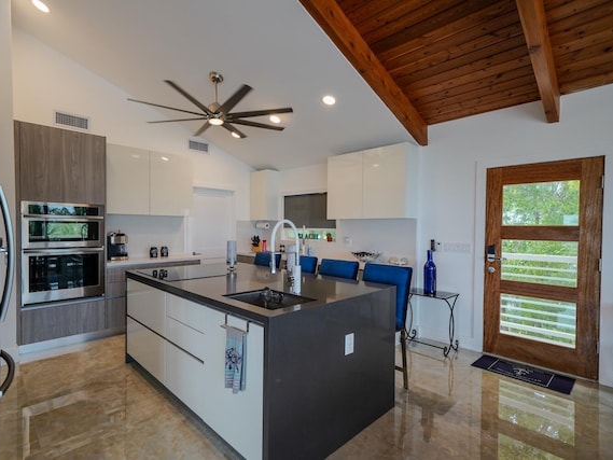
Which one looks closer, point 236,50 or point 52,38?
point 236,50

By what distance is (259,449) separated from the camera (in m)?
1.73

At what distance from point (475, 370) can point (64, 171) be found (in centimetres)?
479

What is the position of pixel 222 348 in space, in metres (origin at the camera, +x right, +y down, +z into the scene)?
(-0.50, 0.70, 1.95)

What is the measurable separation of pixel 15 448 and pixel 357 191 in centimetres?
397

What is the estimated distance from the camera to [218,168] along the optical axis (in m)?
5.72

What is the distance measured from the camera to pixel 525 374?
128 inches

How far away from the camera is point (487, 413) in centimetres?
256

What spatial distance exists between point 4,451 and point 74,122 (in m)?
3.71

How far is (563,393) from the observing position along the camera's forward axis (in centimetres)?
289

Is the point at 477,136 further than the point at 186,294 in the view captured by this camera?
Yes

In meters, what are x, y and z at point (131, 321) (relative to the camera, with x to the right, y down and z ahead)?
(-1.67, 0.87, 3.10)

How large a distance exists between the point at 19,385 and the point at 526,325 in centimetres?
481

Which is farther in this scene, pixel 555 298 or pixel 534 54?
pixel 555 298

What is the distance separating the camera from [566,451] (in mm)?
2138

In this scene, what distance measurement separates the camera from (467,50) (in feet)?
9.72

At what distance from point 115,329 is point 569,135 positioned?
5360 millimetres

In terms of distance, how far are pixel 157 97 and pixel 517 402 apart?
529cm

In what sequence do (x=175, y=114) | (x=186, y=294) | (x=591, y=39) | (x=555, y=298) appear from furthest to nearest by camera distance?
(x=175, y=114) → (x=555, y=298) → (x=591, y=39) → (x=186, y=294)

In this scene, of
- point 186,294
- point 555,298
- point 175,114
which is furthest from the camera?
point 175,114

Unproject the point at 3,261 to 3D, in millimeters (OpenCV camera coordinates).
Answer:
(-2971, 307, 3141)

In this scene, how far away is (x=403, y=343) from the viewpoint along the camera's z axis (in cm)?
280

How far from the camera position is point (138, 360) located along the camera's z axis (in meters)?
3.03
